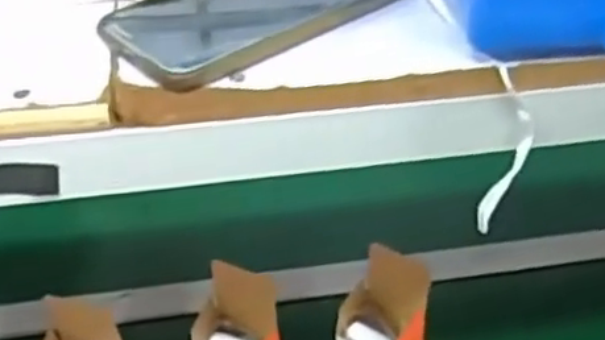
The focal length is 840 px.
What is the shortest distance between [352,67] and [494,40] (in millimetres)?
72

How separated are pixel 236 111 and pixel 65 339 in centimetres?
40.4

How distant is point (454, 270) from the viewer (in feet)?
4.493

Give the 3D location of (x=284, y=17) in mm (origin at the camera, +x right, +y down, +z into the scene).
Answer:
(-9, -80, 453)

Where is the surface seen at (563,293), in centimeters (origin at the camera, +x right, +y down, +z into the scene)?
(51.6, 24.4, 161.6)

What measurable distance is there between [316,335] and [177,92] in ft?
1.679

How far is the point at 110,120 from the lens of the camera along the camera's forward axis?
0.412 meters

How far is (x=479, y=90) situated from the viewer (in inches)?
16.58

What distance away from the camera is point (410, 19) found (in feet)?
1.490

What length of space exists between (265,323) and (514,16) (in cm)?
41.6

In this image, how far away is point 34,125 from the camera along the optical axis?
0.413m

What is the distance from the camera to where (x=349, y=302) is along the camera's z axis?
75.9 cm

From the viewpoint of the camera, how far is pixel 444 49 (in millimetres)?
428

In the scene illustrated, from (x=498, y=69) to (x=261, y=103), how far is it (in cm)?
11.8

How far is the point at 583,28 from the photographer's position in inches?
15.60

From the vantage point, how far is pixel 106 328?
0.735 metres

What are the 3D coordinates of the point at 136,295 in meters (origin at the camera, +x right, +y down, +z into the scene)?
(-0.182, 0.141, 0.965)

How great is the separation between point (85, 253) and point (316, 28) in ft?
5.174
